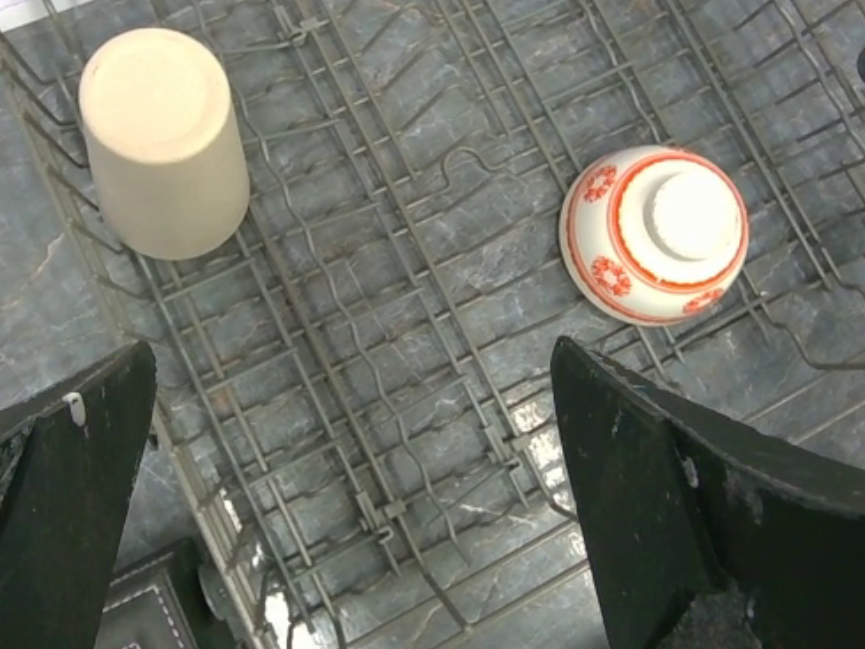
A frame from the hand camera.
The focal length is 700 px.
Relative distance to fingertips: is the tall beige cup or the dish rack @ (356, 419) closer?
tall beige cup
Are my finger tips less than 50 centimeters off from the red-and-white patterned bowl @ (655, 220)? Answer yes or no.
Yes
